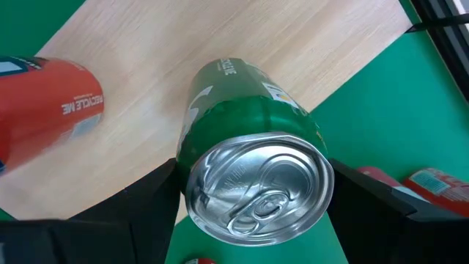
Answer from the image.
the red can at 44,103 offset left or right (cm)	left by 12
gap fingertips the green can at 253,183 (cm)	2
